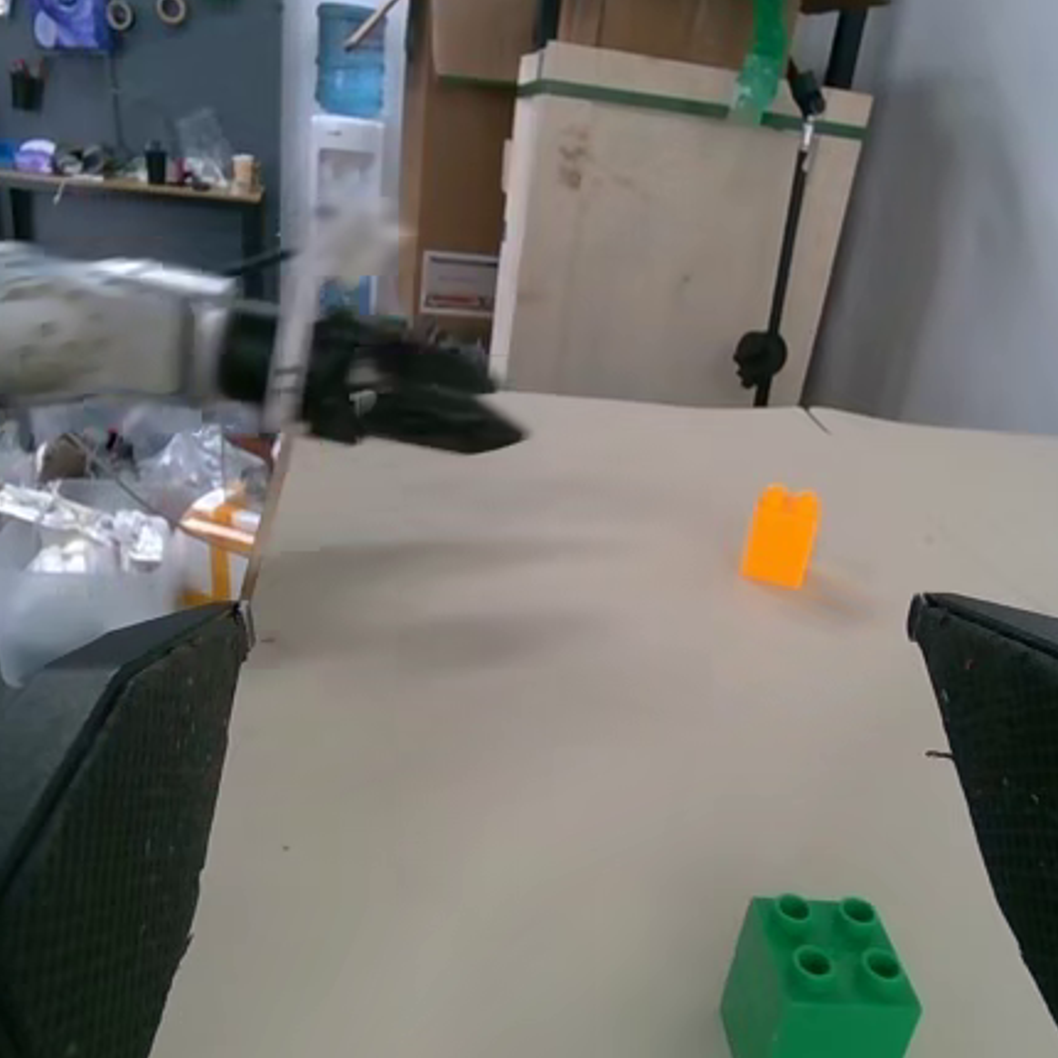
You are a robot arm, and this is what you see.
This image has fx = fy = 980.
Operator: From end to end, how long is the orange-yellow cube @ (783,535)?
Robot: about 0.052 m
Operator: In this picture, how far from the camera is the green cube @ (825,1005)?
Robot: about 0.205 m
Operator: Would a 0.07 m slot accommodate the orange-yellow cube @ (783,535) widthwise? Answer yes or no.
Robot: yes
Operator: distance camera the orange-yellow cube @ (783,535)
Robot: about 0.503 m
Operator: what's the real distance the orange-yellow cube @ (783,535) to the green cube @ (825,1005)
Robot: about 0.322 m
